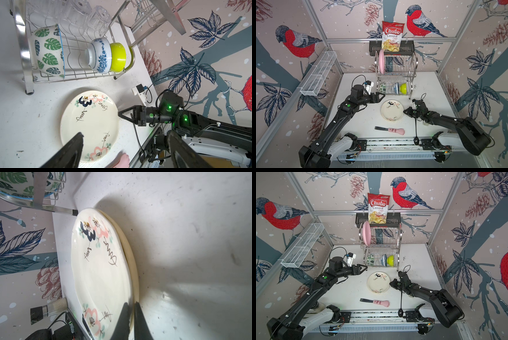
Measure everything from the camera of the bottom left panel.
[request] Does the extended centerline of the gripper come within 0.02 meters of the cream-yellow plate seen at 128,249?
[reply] nope
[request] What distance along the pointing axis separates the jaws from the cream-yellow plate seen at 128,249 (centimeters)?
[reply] 2.6 centimeters in the pointing direction.
